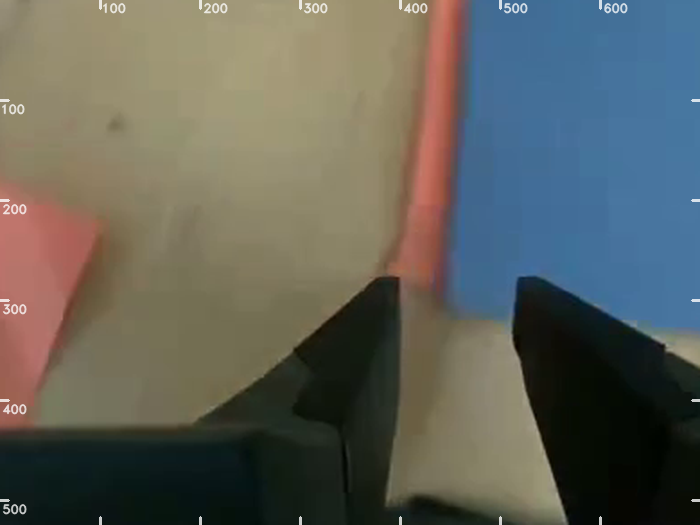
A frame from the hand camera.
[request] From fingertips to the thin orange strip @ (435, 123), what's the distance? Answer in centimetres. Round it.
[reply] About 5 cm.
